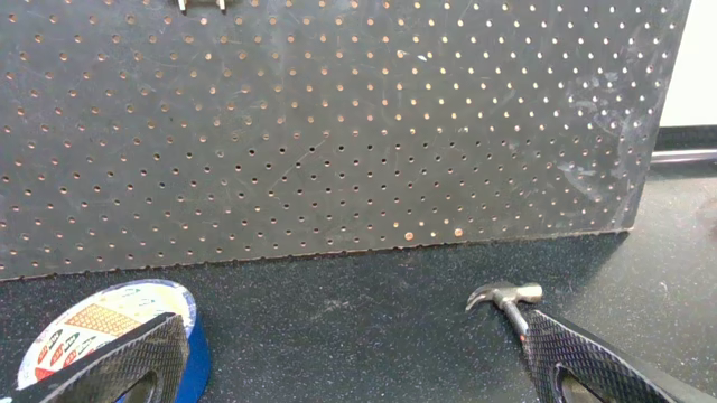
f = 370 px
Estimate the left/right move needed to align the gripper with the tape roll near (115,309). Measure in centimetres.

left 16.1 cm

Checking alignment with the pegboard near (270,129): does the arm go left or right?

left

Range to the tape roll near (115,309)? Measure in centimetres.

24.1 cm

